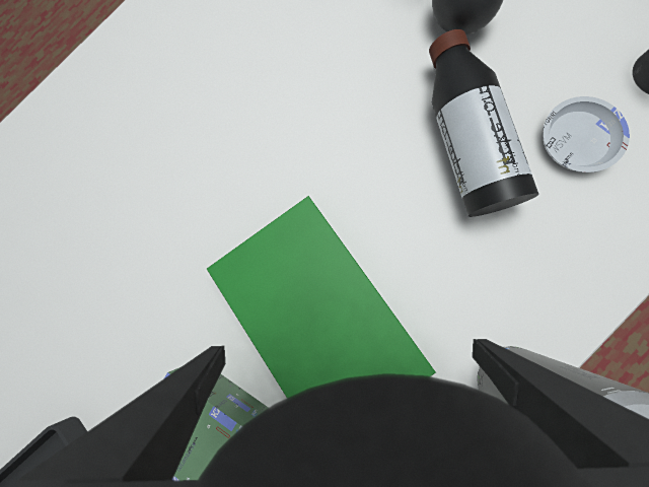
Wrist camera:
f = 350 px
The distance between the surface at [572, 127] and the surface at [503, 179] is 11 centimetres.
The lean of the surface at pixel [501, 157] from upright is 89 deg.
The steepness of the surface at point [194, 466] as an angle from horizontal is 0 deg.
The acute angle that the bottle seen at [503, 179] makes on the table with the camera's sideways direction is 76 deg.
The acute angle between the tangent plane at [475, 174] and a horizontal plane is 47 deg.
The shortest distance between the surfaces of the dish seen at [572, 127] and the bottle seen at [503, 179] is 3 centimetres.
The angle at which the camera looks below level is 80 deg.
